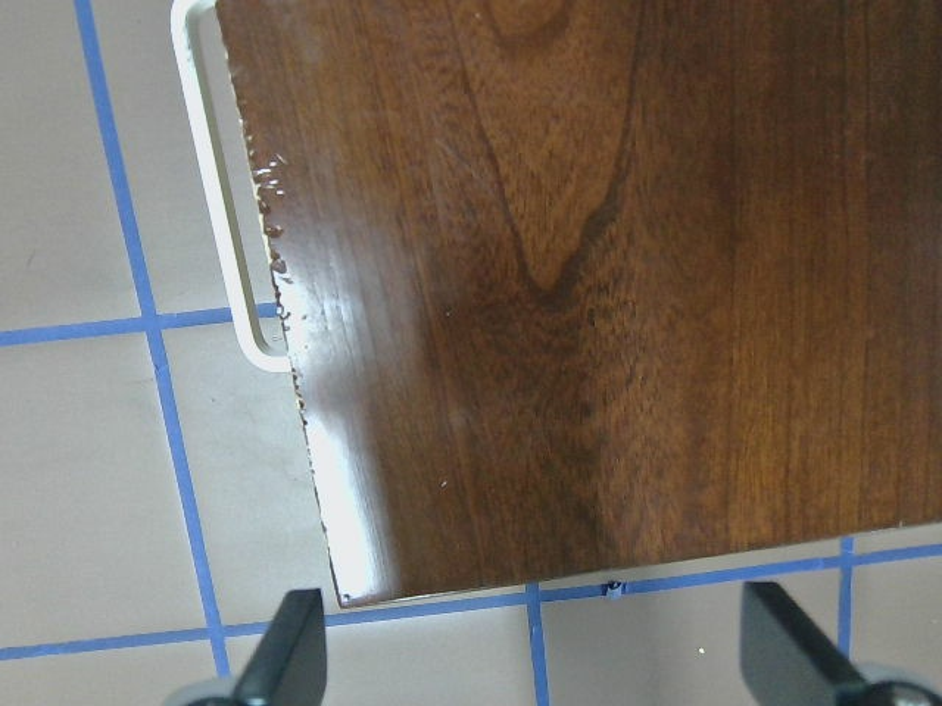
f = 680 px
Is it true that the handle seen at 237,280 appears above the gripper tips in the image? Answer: Yes.
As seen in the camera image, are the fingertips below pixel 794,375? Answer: Yes.
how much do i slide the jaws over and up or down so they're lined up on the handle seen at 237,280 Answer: Left: 120 mm, up: 74 mm.
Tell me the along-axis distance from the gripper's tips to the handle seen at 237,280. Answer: 154 mm.
